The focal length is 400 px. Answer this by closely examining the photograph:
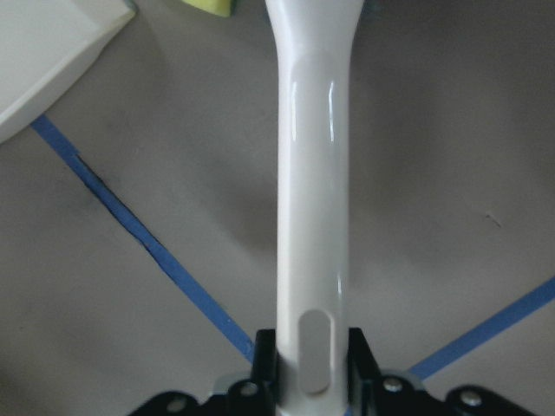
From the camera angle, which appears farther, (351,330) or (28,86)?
(28,86)

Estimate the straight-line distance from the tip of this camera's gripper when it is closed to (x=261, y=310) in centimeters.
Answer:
5.4

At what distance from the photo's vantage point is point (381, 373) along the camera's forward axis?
0.122 m

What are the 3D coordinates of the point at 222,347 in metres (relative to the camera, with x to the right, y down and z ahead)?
(-0.031, 0.075, 0.218)

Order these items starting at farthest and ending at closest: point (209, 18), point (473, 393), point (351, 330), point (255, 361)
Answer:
point (209, 18)
point (351, 330)
point (255, 361)
point (473, 393)

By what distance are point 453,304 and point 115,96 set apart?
0.192 meters

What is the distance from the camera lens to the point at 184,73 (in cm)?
18.6

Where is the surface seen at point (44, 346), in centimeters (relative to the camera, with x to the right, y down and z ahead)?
(-13.6, 8.0, 23.4)

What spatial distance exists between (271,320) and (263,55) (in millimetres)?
130

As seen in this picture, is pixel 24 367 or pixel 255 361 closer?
pixel 255 361

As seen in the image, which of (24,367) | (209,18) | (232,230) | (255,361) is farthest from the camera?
(24,367)

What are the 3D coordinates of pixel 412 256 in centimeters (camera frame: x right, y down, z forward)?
(6.4, 2.3, 19.3)

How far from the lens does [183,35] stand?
0.182m

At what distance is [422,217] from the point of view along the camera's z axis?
188mm

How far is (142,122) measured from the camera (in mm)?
195

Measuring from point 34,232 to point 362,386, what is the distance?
0.619 ft

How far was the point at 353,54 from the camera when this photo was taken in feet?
0.575

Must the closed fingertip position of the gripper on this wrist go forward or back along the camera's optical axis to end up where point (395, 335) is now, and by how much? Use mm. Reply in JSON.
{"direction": "forward", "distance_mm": 43}

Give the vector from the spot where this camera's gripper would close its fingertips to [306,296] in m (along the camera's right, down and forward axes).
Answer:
(-0.004, -0.030, -0.034)

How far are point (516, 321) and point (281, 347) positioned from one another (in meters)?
0.131

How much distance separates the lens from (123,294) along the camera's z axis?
0.219m

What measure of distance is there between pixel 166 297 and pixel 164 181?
0.207ft

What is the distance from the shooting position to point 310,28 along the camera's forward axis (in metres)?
0.127

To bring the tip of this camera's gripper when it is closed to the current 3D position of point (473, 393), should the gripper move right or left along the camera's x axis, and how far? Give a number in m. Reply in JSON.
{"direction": "right", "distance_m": 0.039}

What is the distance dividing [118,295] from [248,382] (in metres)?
0.130

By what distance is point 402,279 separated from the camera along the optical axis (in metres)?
0.196

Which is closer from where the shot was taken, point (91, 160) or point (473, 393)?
point (473, 393)
